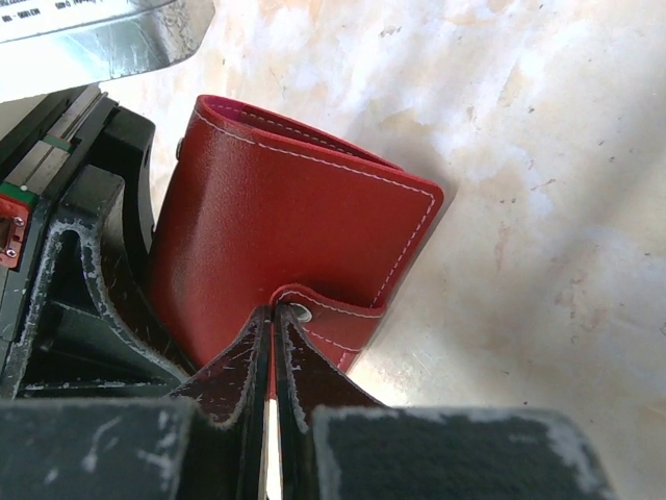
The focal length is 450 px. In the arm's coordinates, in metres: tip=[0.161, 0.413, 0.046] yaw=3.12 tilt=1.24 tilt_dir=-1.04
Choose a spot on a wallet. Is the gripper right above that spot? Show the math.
Wallet: at (297, 218)
Where the gripper would land: (274, 315)
Offset right in the picture ≈ 0.020 m
Offset up in the picture ≈ 0.029 m
Picture right, in the arm's axes = (cos(yaw), sin(yaw)) = (cos(3.12), sin(3.12)) = (-1.000, 0.022)
Picture up, in the arm's axes = (-sin(yaw), cos(yaw)) = (-0.022, -1.000)
Move = offset right × picture right + offset up × picture up = 0.020 × (-1.000, 0.022) + 0.029 × (-0.022, -1.000) = (-0.021, -0.029) m
New position = tip + move = (0.161, 0.413) + (-0.021, -0.029) = (0.140, 0.384) m
Length of the move = √((-0.021)² + (-0.029)²) = 0.036 m
Lined up (within 0.02 m)? 0.036 ≥ 0.02, so no
